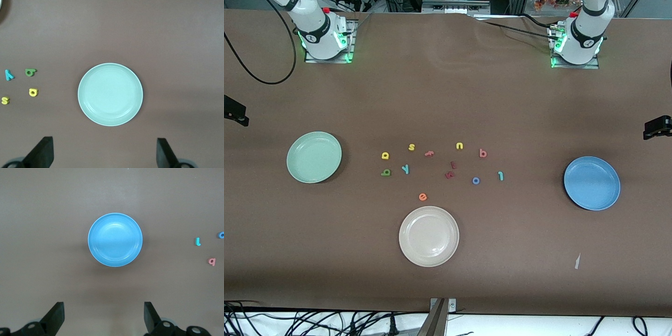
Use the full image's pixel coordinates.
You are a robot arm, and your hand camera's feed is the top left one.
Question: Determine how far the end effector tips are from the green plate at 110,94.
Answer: From the end effector fingertips to the green plate at 110,94 it is 15.4 in.

